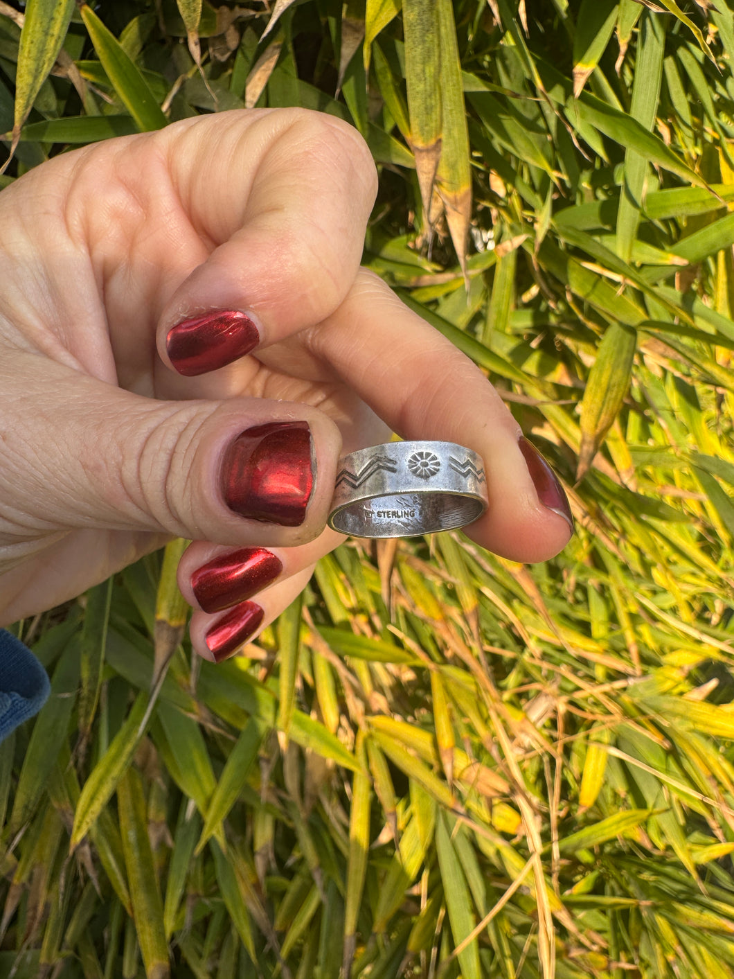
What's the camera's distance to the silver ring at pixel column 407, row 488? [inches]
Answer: Close to 6.6 in.
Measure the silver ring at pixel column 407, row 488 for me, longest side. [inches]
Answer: Estimated 0.9 in.
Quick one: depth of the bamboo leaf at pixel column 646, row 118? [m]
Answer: Roughly 0.264 m.
